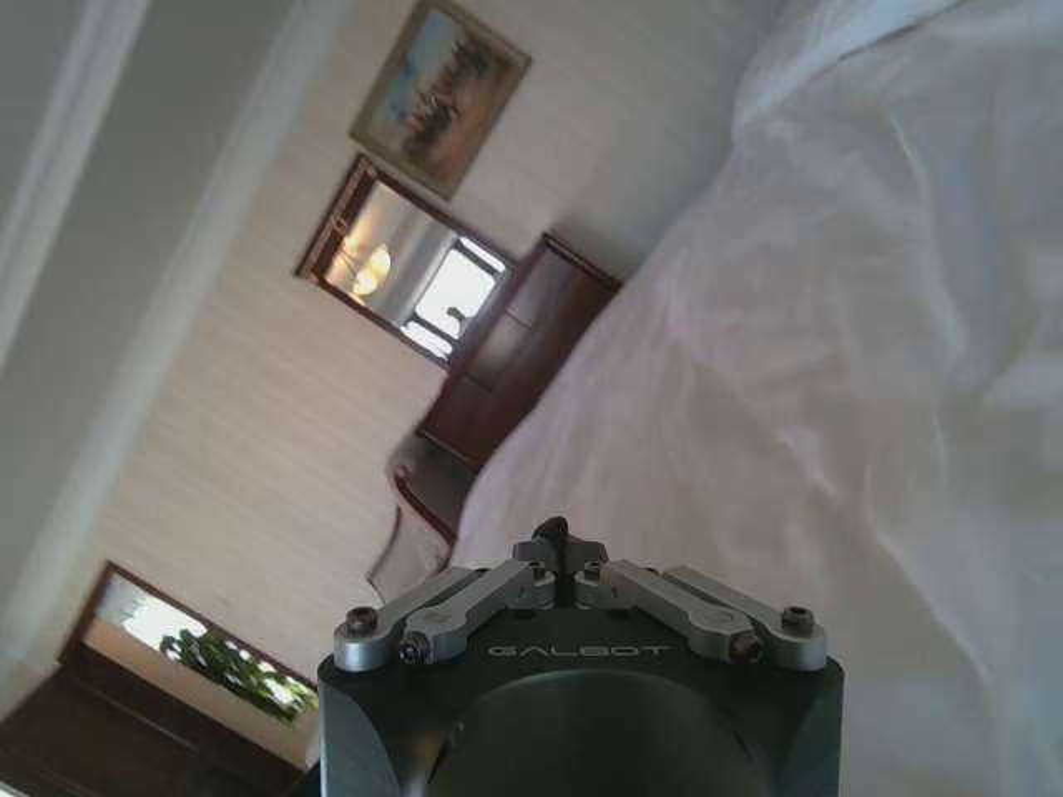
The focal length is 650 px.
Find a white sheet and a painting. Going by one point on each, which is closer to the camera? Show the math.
White sheet: pixel (809, 414), depth ≈ 39.6 cm
Painting: pixel (449, 78), depth ≈ 319.7 cm
Compare the depths: 39.6 < 319.7
Closer: white sheet
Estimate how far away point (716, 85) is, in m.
3.101
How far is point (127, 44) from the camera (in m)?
2.324
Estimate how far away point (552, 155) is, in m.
3.261
